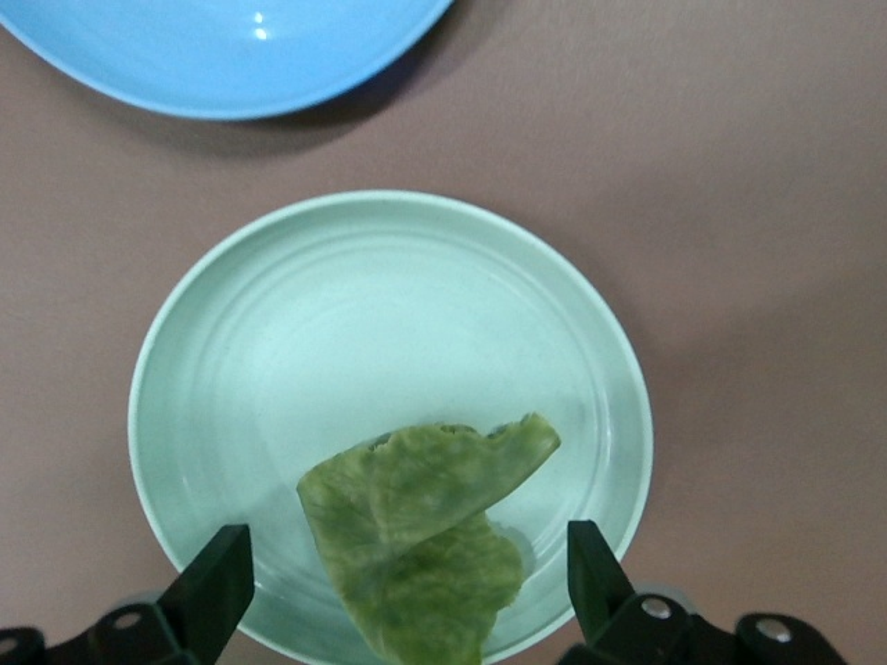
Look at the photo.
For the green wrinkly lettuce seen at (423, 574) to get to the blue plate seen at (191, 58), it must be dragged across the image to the left.
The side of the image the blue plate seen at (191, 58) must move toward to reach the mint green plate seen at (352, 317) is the right.
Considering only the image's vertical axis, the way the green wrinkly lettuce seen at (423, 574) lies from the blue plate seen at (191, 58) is down.
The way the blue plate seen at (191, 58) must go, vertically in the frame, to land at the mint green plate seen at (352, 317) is down.
